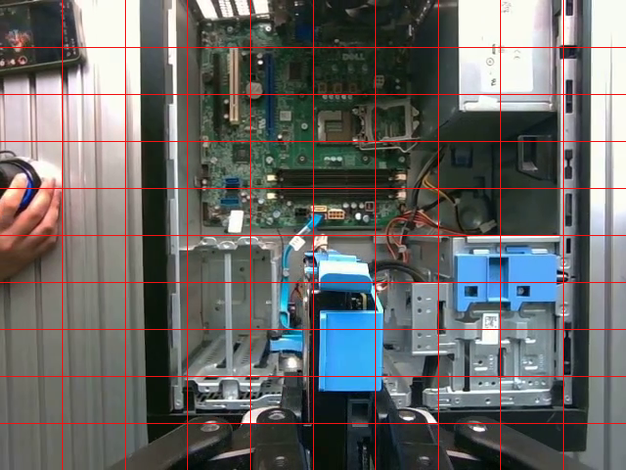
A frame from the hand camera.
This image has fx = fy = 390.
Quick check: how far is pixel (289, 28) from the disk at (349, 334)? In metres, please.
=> About 0.434 meters, straight-line.
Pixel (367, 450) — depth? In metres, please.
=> I'd estimate 0.124 meters.
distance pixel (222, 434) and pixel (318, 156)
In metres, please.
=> I'd say 0.389 meters.
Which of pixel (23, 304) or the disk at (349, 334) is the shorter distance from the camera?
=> The disk at (349, 334), I think.
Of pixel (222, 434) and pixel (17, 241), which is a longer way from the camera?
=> Looks like pixel (17, 241).
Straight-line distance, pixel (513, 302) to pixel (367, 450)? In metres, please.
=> Somewhere around 0.235 meters.
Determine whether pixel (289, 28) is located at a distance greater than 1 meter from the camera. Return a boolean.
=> False
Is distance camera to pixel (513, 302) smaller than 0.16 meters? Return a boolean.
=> False
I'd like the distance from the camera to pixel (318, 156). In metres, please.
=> Roughly 0.458 meters.
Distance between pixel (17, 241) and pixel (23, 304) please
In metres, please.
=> Around 0.094 meters, point to point.
